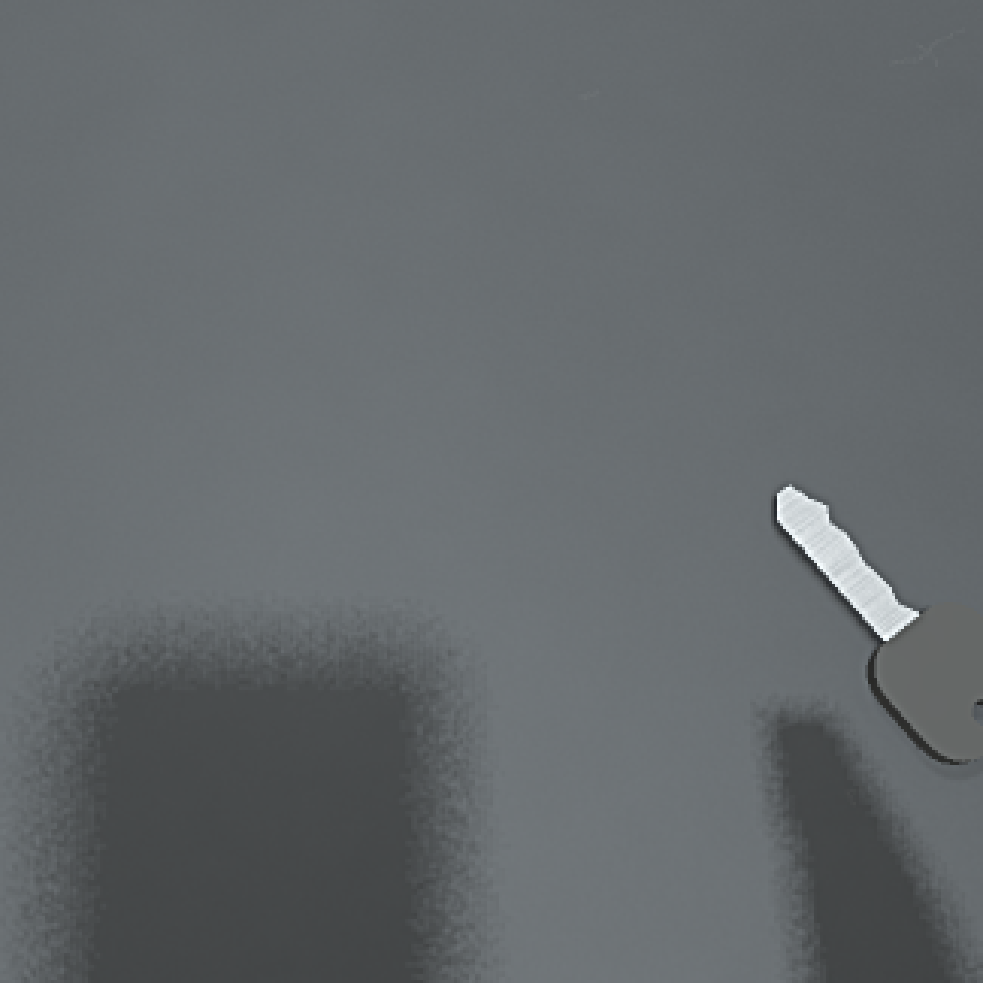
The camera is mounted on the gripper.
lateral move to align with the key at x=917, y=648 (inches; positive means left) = -3
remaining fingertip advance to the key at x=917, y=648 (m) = 0.06
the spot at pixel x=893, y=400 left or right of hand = right
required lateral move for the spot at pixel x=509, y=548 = right
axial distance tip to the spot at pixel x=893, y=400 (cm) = 10
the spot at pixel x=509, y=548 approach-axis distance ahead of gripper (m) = 0.08
